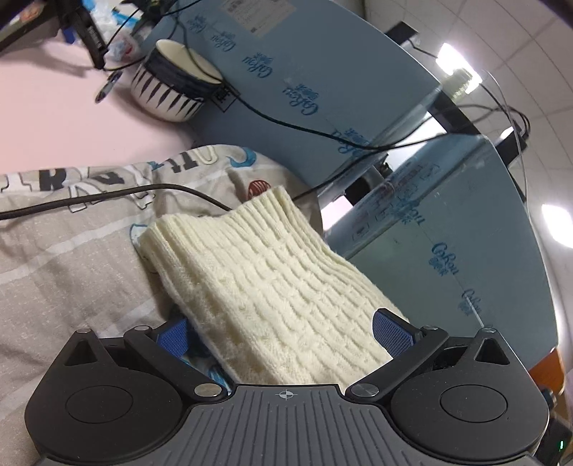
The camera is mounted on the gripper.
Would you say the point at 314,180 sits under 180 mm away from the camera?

no

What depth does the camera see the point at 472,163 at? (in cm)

That's 23.8 cm.

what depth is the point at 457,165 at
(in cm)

I'd say 24.5 cm.

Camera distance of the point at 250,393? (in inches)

Roughly 2.4 in from the viewpoint.

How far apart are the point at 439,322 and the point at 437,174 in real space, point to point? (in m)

approx 0.201 m

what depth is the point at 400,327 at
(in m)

Close to 0.102 m.

